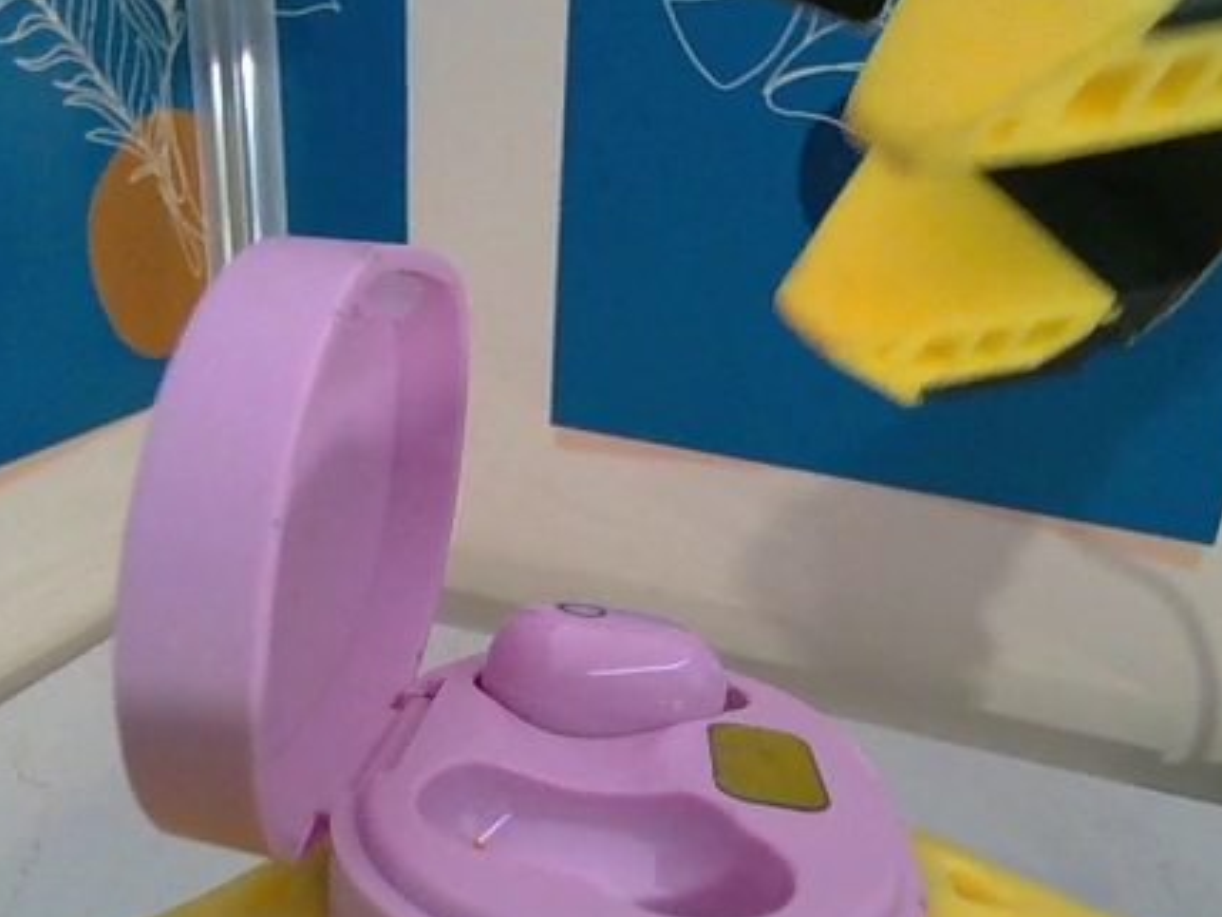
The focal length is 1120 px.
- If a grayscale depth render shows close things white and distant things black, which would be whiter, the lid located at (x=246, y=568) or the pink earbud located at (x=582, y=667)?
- the lid
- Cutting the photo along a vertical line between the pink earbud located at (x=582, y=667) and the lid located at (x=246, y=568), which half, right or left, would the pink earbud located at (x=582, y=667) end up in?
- right
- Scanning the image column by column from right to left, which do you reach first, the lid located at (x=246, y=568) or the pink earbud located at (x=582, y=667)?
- the pink earbud
